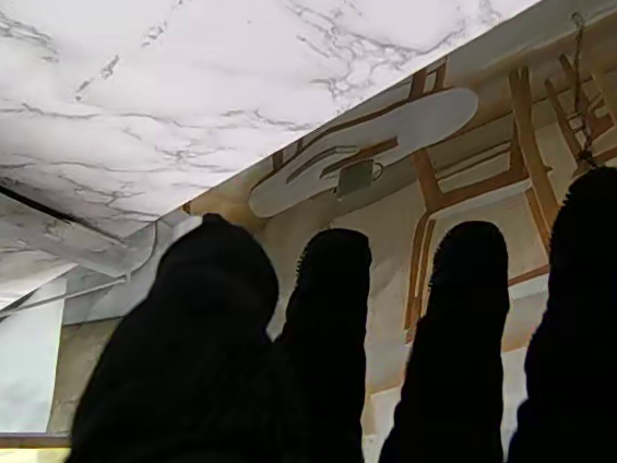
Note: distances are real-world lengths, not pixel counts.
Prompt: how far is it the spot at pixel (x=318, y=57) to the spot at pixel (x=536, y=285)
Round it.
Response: 30 cm

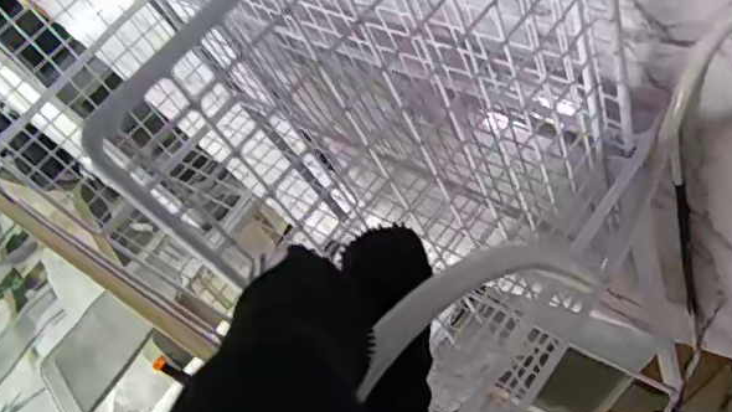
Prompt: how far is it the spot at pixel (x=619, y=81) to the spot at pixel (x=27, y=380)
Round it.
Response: 186 cm

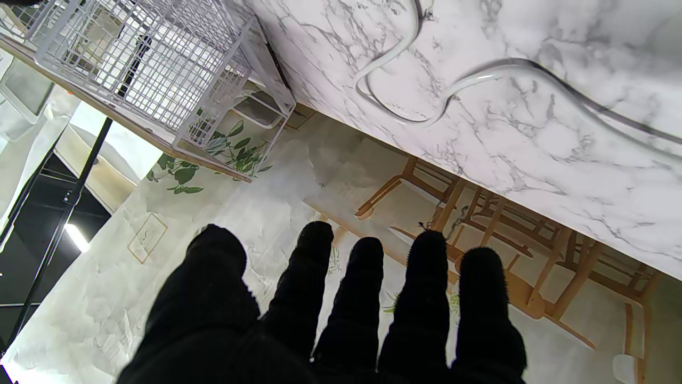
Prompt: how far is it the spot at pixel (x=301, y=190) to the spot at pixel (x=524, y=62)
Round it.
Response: 63 cm

